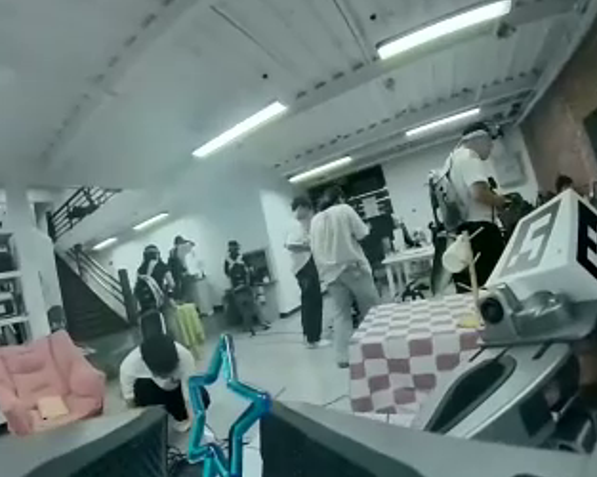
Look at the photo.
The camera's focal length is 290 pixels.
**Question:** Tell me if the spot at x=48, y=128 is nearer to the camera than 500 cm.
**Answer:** Yes

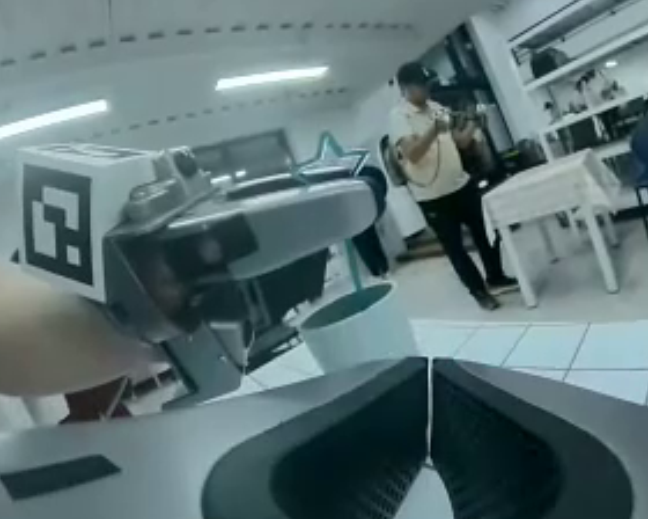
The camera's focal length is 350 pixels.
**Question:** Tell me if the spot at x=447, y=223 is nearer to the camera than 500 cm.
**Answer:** Yes

